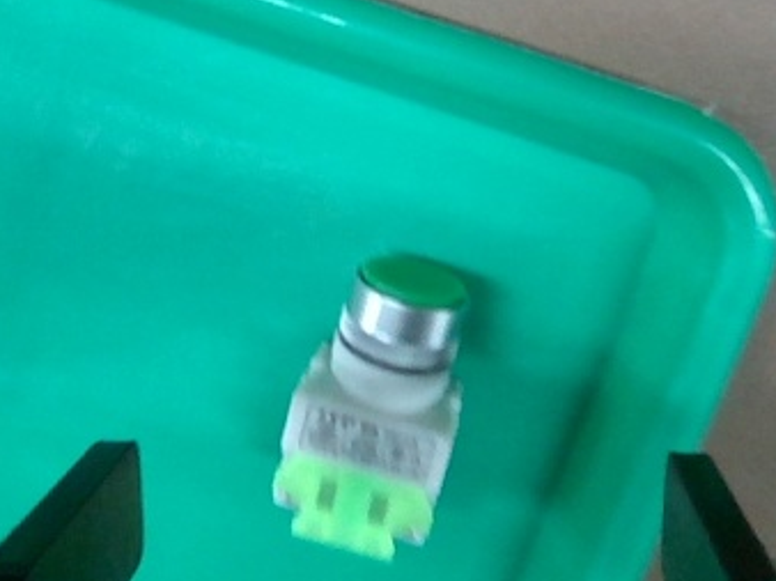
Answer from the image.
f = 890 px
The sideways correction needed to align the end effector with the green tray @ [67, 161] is 8.7 centimetres left.
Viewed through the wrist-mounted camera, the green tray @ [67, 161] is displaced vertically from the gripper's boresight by 5.8 centimetres up.
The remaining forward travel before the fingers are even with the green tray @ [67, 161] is 6.1 centimetres.
